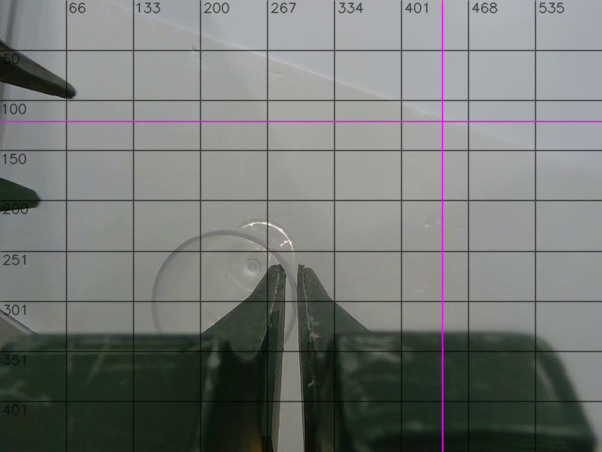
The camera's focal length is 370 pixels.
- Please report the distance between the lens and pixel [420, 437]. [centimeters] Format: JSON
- {"answer_cm": 2.9}
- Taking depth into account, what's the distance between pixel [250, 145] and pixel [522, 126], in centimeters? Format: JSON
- {"answer_cm": 33.0}
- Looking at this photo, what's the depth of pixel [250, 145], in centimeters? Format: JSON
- {"answer_cm": 51.1}
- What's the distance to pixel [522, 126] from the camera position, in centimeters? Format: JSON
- {"answer_cm": 40.2}
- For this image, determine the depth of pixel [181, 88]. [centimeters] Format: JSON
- {"answer_cm": 53.5}
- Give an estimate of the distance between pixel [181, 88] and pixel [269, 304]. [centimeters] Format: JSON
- {"answer_cm": 51.5}
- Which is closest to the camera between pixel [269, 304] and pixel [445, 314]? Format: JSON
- {"answer": "pixel [269, 304]"}
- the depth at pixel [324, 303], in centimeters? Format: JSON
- {"answer_cm": 10.2}
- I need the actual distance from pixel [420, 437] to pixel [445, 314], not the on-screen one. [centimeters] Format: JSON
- {"answer_cm": 46.3}
